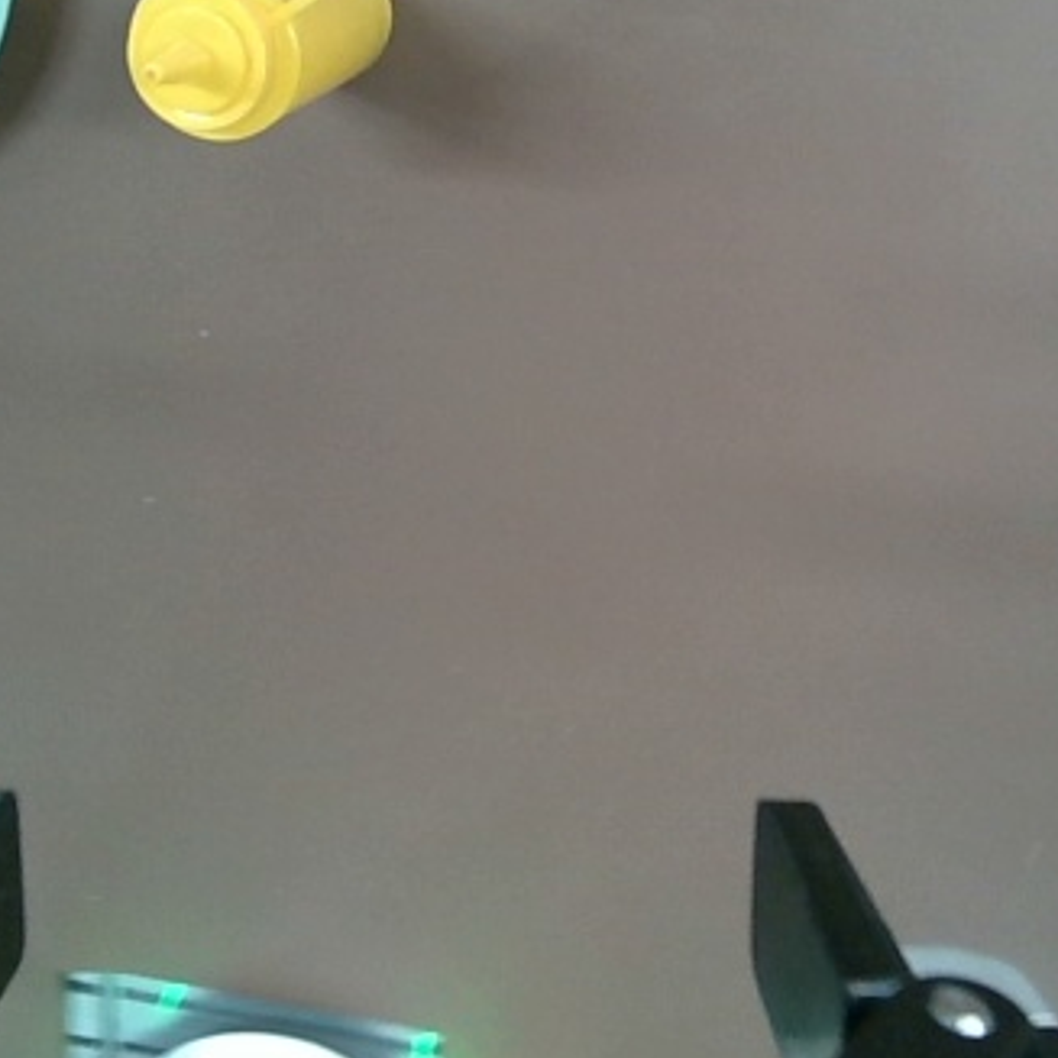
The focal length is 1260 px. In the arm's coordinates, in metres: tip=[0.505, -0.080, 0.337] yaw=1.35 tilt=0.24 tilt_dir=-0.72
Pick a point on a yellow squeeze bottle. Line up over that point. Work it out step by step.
Yellow squeeze bottle: pixel (237, 43)
Going straight down, the gripper lands at: (546, 244)
Error right in the image ≈ -0.072 m
Error up in the image ≈ 0.086 m
Image right, in the arm's axes = (cos(yaw), sin(yaw)) = (cos(1.35), sin(1.35)) = (0.219, 0.976)
Image up, in the arm's axes = (-sin(yaw), cos(yaw)) = (-0.976, 0.219)
Move = error right * image right + error up * image up = -0.072 * (0.219, 0.976) + 0.086 * (-0.976, 0.219) = (-0.100, -0.051) m
Target = tip + move = (0.505, -0.080) + (-0.100, -0.051) = (0.405, -0.131) m
Distance to move = sqrt((-0.100)^2 + (-0.051)^2) = 0.112 m
Lined up before the move (within 0.02 m)? 0.112 >= 0.02, so no
